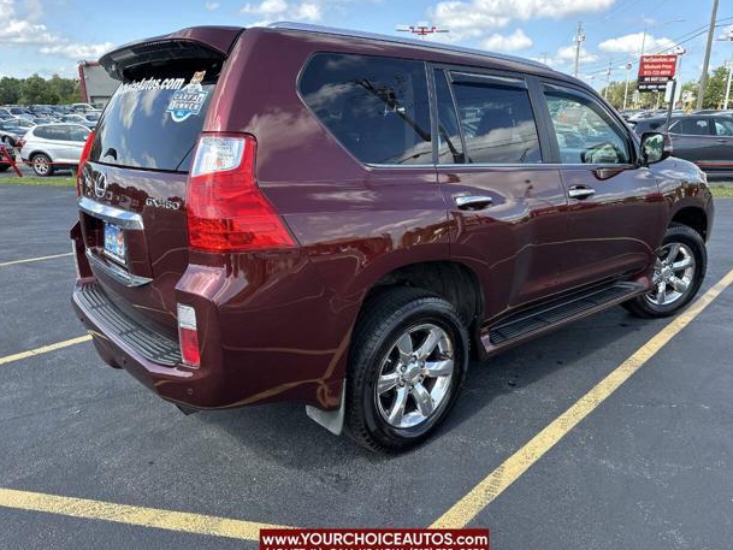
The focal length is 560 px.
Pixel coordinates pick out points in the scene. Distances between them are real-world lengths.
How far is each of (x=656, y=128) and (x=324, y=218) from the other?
15476 millimetres

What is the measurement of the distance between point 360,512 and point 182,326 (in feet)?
3.66

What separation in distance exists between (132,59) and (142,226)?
34.8 inches

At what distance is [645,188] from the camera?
4.03 metres

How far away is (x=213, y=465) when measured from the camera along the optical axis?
110 inches

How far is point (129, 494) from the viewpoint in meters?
2.59

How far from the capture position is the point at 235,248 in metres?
2.11

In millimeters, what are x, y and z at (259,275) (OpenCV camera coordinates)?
(-411, 0, 2143)

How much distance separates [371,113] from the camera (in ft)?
8.33

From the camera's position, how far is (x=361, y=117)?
2.49 metres

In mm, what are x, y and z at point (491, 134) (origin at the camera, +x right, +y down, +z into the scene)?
(700, -787, 3099)

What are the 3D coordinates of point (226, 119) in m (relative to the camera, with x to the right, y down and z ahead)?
(-0.53, -0.59, 2.12)

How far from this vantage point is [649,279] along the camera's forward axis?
14.3ft

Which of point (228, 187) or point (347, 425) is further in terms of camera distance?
point (347, 425)

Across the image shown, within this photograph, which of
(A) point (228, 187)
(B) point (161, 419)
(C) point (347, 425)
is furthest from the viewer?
(B) point (161, 419)

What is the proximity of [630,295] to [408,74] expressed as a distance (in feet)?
8.13

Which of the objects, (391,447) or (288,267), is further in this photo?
(391,447)

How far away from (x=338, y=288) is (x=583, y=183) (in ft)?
6.58

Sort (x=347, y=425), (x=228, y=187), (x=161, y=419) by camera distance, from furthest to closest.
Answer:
(x=161, y=419)
(x=347, y=425)
(x=228, y=187)

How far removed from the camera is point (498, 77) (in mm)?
3199

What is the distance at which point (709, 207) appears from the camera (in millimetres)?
4746

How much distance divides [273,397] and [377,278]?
68 cm
